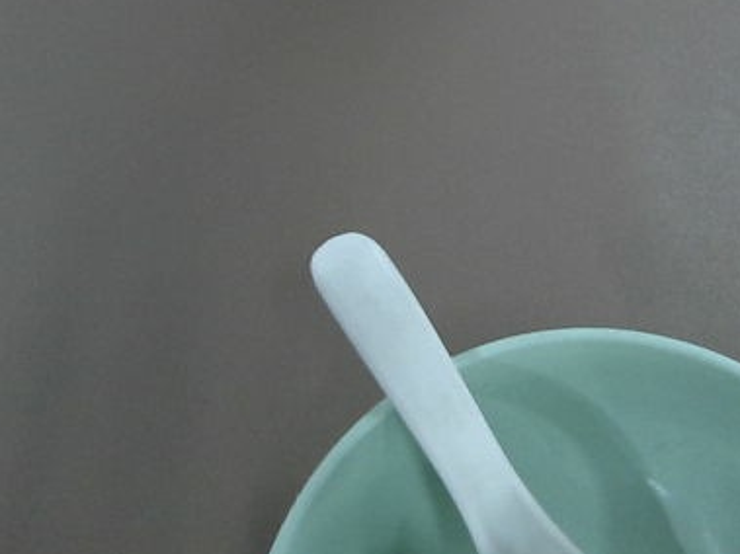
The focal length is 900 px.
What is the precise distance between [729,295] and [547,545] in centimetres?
11.0

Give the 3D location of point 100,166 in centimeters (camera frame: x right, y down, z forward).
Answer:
(-9.4, -3.9, 32.6)

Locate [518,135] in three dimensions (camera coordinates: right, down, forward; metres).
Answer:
(0.050, -0.048, 0.301)

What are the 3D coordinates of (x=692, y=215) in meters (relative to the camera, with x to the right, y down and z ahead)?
(0.101, -0.019, 0.274)

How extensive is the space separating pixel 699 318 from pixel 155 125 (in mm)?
200

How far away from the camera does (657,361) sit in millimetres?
198

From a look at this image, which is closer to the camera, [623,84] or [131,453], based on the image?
[131,453]

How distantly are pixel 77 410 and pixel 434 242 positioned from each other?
116mm

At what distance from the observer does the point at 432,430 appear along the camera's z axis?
0.194m

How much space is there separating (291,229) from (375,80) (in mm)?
67

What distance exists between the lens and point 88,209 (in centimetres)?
31.7

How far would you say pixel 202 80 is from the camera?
0.339 metres

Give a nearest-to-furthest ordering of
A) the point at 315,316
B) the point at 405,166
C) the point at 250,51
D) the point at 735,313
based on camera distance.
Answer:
the point at 735,313, the point at 315,316, the point at 405,166, the point at 250,51

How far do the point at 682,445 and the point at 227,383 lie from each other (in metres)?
0.132

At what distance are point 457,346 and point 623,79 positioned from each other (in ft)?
0.380

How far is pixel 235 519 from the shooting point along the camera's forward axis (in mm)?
254

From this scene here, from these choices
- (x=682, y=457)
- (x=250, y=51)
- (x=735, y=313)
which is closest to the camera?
(x=682, y=457)

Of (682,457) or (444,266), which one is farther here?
(444,266)

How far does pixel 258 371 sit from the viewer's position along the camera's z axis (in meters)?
0.275

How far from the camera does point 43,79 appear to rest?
1.158ft

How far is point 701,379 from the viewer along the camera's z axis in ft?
0.640

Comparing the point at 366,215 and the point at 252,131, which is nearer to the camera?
the point at 366,215

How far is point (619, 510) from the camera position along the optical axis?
0.739ft
